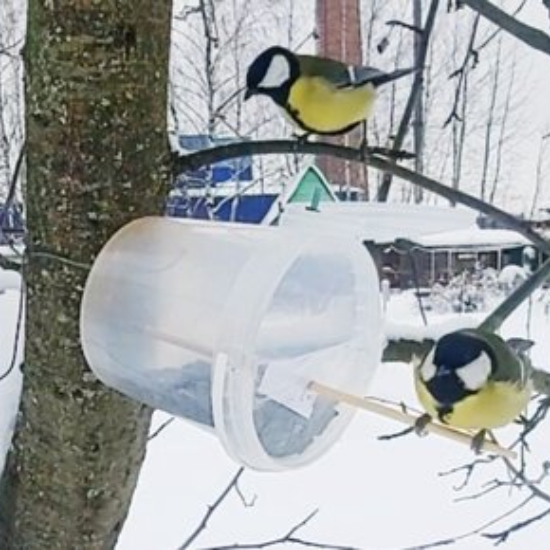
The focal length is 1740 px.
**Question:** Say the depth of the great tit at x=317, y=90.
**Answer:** 139.3 cm.

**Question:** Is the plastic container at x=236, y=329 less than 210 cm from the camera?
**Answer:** Yes.

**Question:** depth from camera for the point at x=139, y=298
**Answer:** 99.2 cm.

